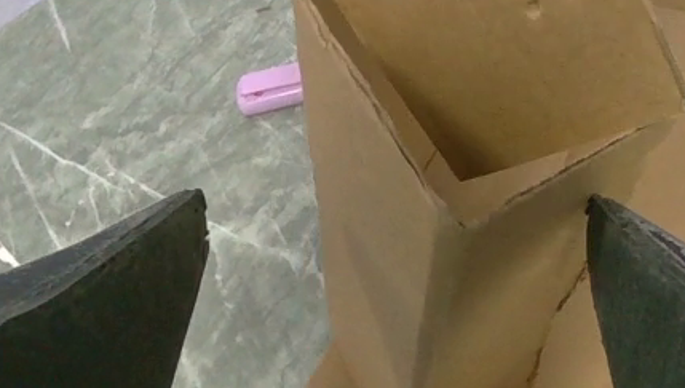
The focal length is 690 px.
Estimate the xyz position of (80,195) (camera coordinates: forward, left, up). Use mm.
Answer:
(394, 140, 0)

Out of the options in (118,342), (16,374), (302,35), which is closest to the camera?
(16,374)

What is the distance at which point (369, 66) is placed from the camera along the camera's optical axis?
135 mm

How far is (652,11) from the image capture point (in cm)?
10.7

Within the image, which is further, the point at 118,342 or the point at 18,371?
the point at 118,342

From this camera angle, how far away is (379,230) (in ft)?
0.51

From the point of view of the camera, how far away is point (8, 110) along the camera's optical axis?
0.44m

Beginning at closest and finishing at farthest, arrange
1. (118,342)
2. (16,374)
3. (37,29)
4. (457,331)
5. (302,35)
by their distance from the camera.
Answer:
1. (16,374)
2. (118,342)
3. (302,35)
4. (457,331)
5. (37,29)

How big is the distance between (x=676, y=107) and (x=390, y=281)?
7.7 cm

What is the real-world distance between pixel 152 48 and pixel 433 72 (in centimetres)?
34.7

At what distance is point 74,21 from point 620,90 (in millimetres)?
437

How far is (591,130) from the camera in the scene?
125 mm

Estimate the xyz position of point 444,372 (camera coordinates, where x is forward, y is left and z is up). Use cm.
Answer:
(18.4, -2.7, -4.7)

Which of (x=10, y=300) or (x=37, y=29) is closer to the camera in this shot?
(x=10, y=300)

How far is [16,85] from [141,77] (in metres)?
0.08

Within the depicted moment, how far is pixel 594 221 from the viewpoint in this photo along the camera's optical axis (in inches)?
5.28

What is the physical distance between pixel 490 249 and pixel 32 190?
0.33m

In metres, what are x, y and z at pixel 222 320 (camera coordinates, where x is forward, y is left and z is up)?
(0.336, 0.054, -0.058)

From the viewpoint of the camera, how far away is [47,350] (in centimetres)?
9.3

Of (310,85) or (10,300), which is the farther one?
(310,85)

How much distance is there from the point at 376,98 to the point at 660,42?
0.171 ft

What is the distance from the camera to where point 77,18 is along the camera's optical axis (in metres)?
0.48

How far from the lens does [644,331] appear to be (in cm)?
10.7
